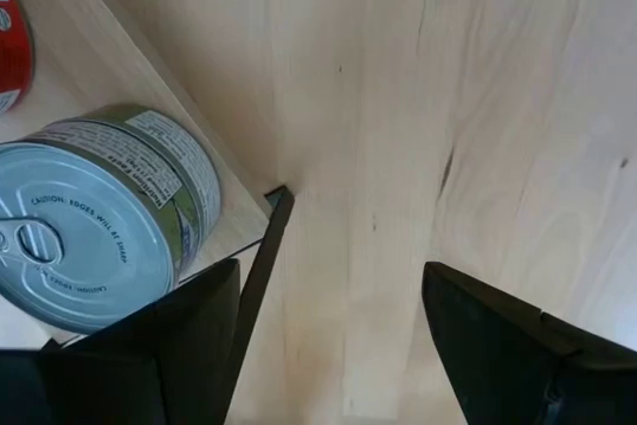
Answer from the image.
1. Is the green-labelled tin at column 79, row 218 less than 45 mm from the gripper's fingertips?
nope
